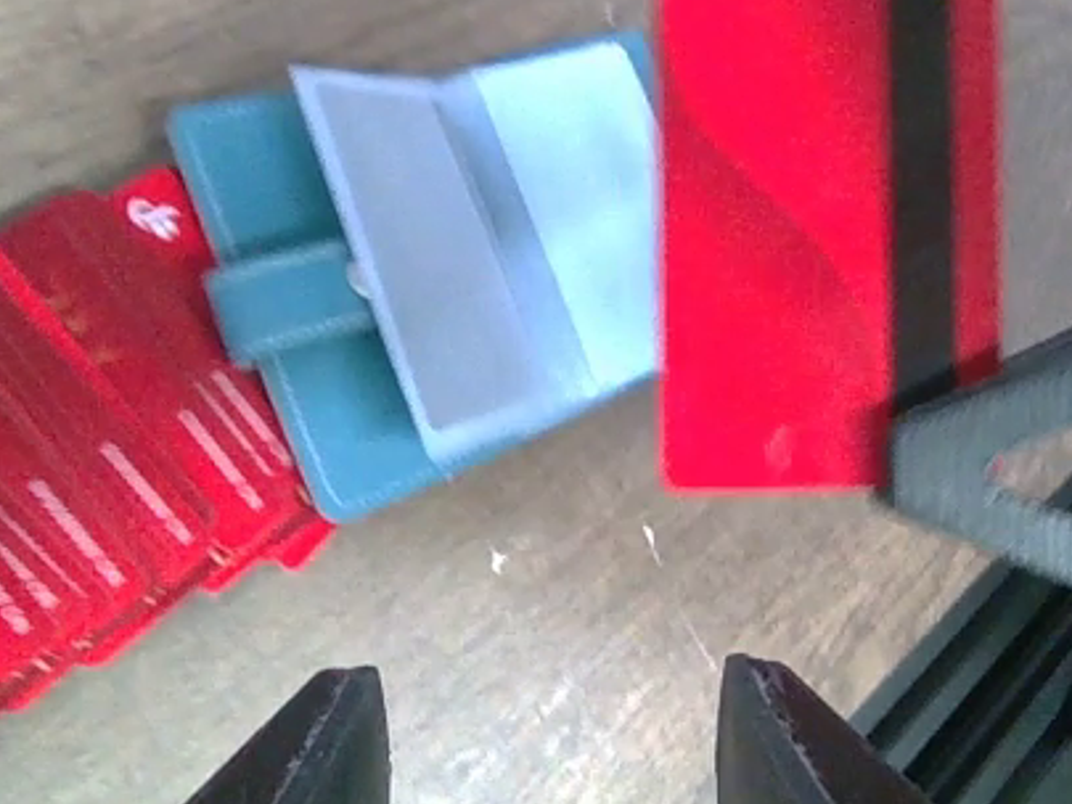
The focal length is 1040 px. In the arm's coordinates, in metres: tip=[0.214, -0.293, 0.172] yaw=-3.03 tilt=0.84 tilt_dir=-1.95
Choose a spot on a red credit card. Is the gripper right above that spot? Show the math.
Red credit card: pixel (829, 75)
Spot straight below the gripper: (218, 683)
Offset right in the image ≈ 0.058 m
Offset up in the image ≈ 0.092 m
Image right, in the arm's axes = (cos(yaw), sin(yaw)) = (cos(-3.03), sin(-3.03)) = (-0.994, -0.111)
Image up, in the arm's axes = (-sin(yaw), cos(yaw)) = (0.111, -0.994)
Move = offset right × image right + offset up × image up = 0.058 × (-0.994, -0.111) + 0.092 × (0.111, -0.994) = (-0.047, -0.098) m
New position = tip + move = (0.214, -0.293) + (-0.047, -0.098) = (0.167, -0.391) m
Distance to move = √((-0.047)² + (-0.098)²) = 0.109 m
Lined up (within 0.02 m)? 0.109 ≥ 0.02, so no
